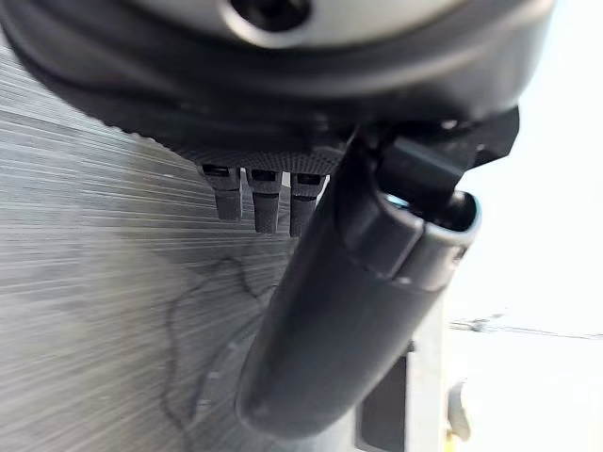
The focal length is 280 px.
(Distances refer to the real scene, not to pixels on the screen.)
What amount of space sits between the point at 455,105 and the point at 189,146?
56 mm

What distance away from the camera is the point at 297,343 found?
65 mm

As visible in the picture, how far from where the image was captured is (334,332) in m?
0.061

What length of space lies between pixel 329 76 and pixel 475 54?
0.021 m

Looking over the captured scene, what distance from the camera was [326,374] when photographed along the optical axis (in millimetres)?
66

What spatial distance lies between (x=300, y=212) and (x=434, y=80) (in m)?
0.126

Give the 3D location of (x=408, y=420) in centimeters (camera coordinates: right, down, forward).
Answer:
(20.1, 39.1, 61.4)

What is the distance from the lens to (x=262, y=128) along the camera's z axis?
0.055m

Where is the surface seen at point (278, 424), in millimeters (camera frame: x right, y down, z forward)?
(-10, 51, 78)

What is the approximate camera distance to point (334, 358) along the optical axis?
64mm

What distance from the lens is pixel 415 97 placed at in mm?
46

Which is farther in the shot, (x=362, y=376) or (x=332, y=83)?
(x=362, y=376)

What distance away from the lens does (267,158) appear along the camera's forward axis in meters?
0.078

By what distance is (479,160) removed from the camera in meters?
0.061

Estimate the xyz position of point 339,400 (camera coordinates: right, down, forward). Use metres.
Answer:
(0.006, 0.040, 0.070)

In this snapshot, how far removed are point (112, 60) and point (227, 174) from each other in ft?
0.241

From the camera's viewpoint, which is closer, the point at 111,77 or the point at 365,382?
the point at 111,77

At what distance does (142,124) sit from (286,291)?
0.147ft

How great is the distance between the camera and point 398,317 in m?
0.059

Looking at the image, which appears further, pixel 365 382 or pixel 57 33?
pixel 365 382
